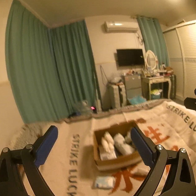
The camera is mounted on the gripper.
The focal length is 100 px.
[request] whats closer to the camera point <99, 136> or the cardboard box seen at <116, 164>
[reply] the cardboard box seen at <116, 164>
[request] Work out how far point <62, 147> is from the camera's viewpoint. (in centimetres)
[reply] roughly 46.8 cm
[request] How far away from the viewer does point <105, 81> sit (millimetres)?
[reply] roughly 2270 mm
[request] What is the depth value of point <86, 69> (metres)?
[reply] roughly 2.196 m
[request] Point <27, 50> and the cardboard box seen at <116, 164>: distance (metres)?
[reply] roughly 1.533 m
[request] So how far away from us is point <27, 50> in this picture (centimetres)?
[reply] roughly 93.4 cm
